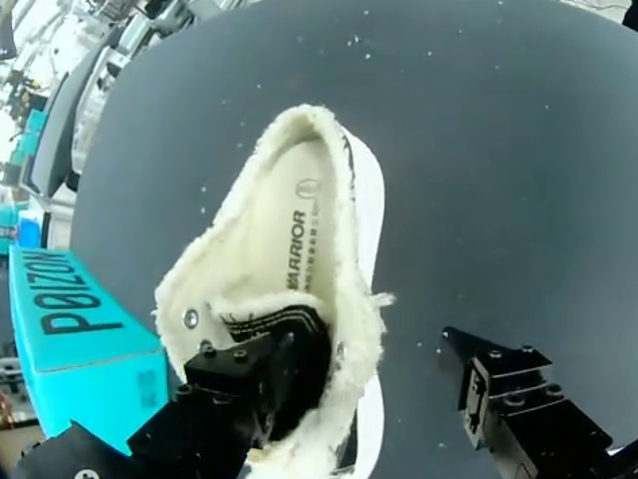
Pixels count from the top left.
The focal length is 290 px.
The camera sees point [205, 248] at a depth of one hundred thirty-one millimetres.
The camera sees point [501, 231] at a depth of one hundred forty-four millimetres.
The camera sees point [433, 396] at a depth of one hundred fifty-two millimetres.
